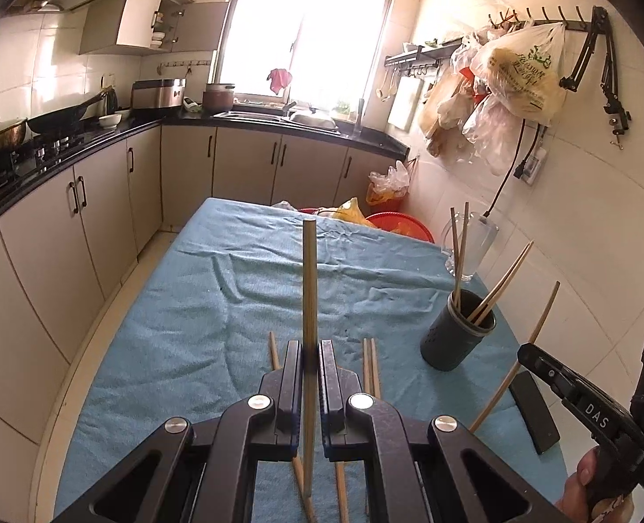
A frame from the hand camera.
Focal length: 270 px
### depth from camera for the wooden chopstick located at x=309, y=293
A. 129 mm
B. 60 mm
A

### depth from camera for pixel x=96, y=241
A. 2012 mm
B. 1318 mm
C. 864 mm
C

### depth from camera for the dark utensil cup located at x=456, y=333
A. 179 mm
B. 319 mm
B

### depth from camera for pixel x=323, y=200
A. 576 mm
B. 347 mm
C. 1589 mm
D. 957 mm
C

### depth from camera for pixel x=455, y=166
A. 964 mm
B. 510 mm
A

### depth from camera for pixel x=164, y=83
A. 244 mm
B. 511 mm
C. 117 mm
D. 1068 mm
D

